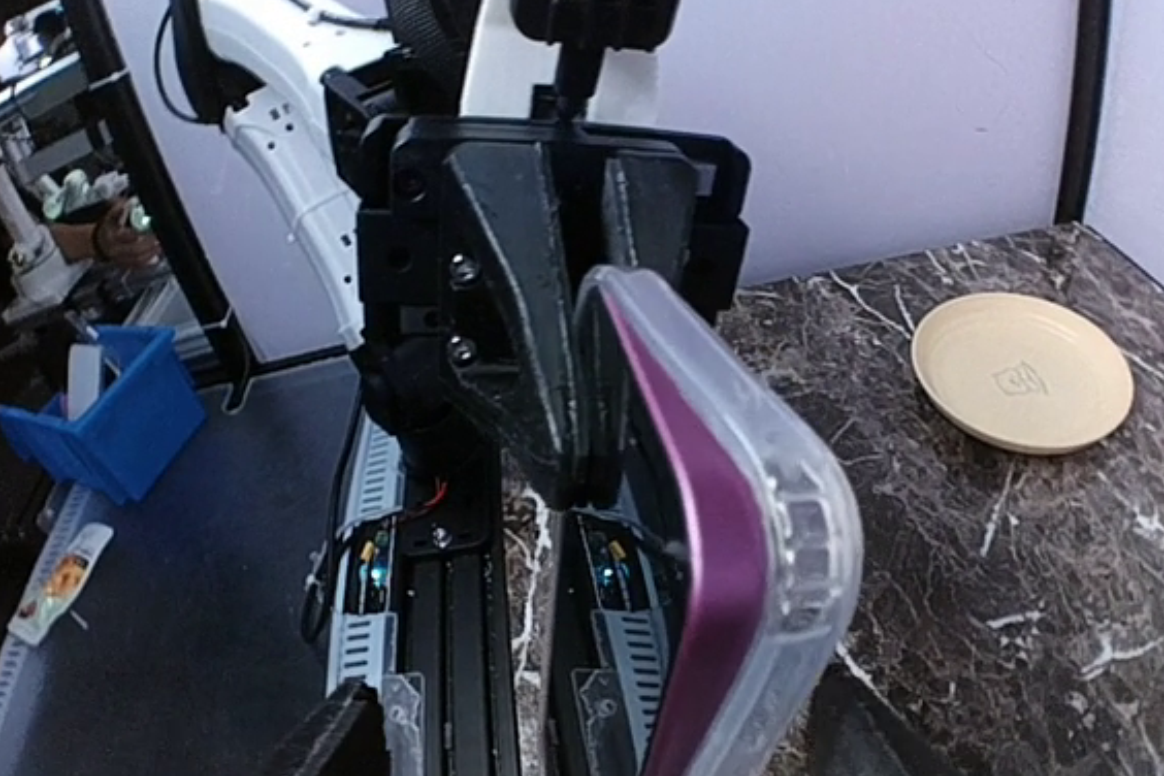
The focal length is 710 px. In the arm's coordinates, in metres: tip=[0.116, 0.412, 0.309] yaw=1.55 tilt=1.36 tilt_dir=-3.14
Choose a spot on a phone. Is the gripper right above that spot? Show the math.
Phone: pixel (706, 587)
Where the gripper would land: below the image
Error right in the image ≈ 0.016 m
Error up in the image ≈ -0.007 m (measured parallel to the ground, though from here the point appears above the landing spot)
Image right, in the arm's axes = (cos(yaw), sin(yaw)) = (cos(1.55), sin(1.55)) = (0.021, 1.000)
Image up, in the arm's axes = (-sin(yaw), cos(yaw)) = (-1.000, 0.021)
Move = error right × image right + error up × image up = 0.016 × (0.021, 1.000) + (-0.007) × (-1.000, 0.021) = (0.007, 0.016) m
Target = tip + move = (0.116, 0.412) + (0.007, 0.016) = (0.123, 0.428) m
Distance to move = √(0.007² + 0.016²) = 0.017 m
Lined up (within 0.02 m)? 0.017 < 0.02, so yes
